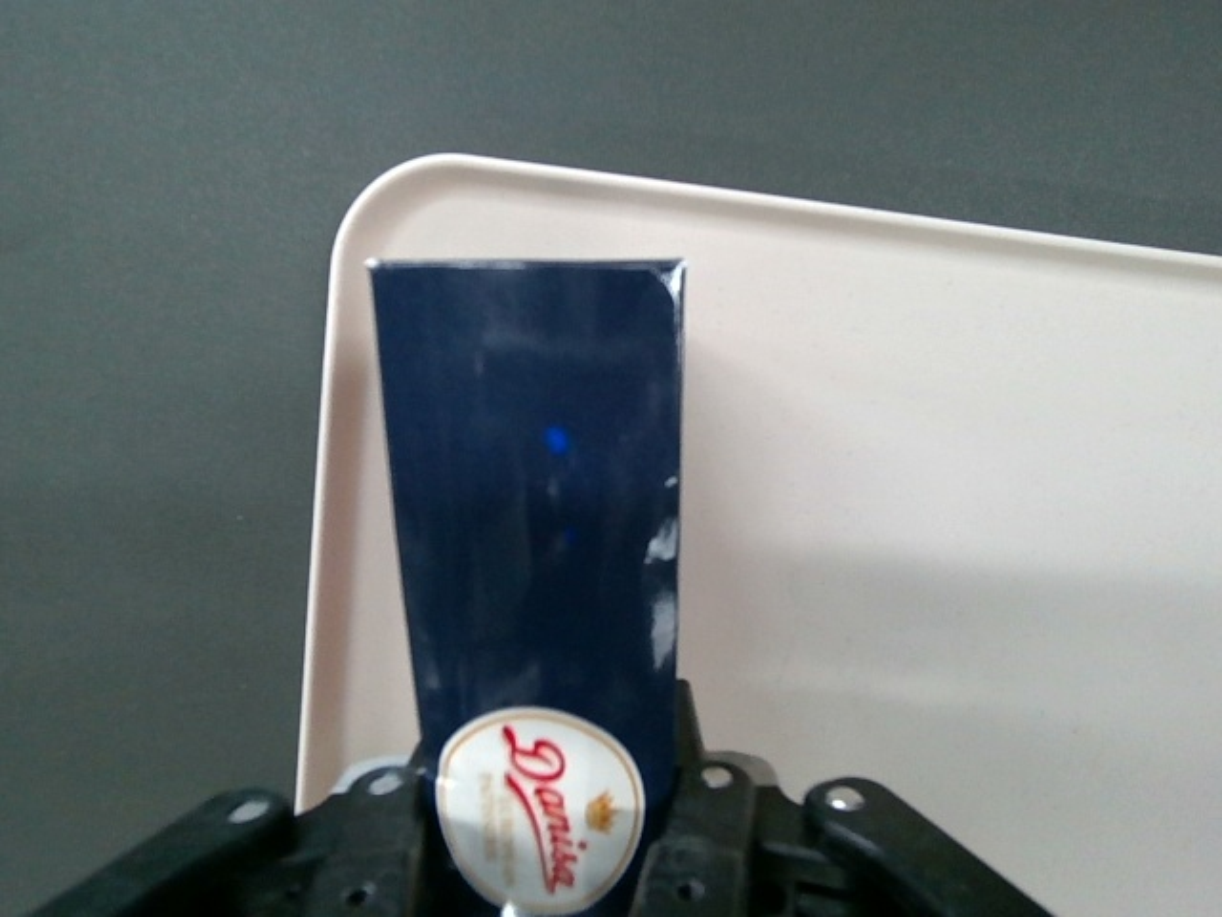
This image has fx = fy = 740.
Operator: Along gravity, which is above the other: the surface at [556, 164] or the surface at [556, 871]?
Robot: the surface at [556, 871]
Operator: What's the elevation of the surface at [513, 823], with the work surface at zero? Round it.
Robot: 12 cm
